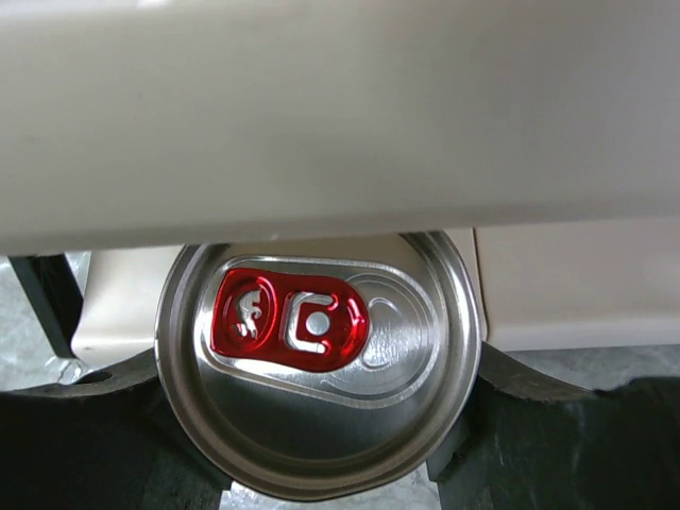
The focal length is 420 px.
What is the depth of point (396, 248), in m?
0.081
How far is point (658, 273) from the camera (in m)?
0.217
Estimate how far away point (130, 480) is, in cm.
6.7
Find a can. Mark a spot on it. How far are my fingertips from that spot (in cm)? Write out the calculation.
Where the fingertips would meet: at (333, 304), depth ≈ 14.9 cm
Can: at (317, 360), depth ≈ 7.9 cm
Ahead = object depth - fingertip depth = 7.9 - 14.9 = -7.0 cm
Right of the fingertips ≈ -0.1 cm
Down from the fingertips ≈ 0.2 cm
Straight-line distance = √(ahead² + right² + down²) = √((-7.0)² + (-0.1)² + 0.2²) = 7.0 cm
